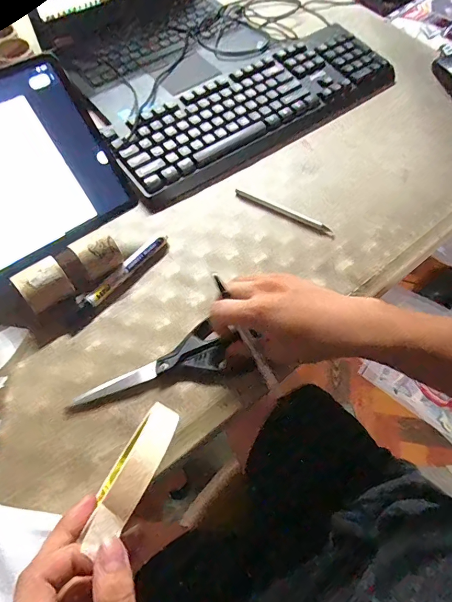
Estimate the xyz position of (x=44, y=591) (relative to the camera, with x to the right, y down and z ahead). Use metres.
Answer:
(-0.087, 0.139, 0.188)

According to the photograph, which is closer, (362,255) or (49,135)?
(49,135)

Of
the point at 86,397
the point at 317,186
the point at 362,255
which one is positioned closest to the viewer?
the point at 86,397

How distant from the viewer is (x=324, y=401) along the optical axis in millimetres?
585

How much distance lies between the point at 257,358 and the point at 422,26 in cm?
87.1

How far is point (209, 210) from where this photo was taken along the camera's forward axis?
48.6 cm

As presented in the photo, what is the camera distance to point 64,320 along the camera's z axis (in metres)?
0.392

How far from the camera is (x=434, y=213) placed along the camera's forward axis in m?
0.493

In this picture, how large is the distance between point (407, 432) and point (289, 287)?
0.992 meters

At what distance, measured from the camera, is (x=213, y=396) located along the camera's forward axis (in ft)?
1.194

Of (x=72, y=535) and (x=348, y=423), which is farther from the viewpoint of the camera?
(x=348, y=423)

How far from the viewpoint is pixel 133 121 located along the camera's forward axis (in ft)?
1.694

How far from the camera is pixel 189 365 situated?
37.1 cm

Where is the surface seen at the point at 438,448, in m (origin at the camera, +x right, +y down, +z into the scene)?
(0.593, 0.411, 1.097)

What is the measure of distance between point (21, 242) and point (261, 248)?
0.830 ft

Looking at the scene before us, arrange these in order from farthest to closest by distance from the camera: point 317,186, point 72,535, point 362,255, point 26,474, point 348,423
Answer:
1. point 348,423
2. point 317,186
3. point 362,255
4. point 26,474
5. point 72,535

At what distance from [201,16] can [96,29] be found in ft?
0.590

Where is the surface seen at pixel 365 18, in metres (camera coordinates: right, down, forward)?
(0.229, -0.464, 0.645)

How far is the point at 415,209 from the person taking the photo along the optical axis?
0.495 m

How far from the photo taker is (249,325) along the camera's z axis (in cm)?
33.0

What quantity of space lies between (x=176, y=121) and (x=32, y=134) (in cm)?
19.9

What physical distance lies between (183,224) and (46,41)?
0.383 metres

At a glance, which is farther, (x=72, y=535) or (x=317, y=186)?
(x=317, y=186)
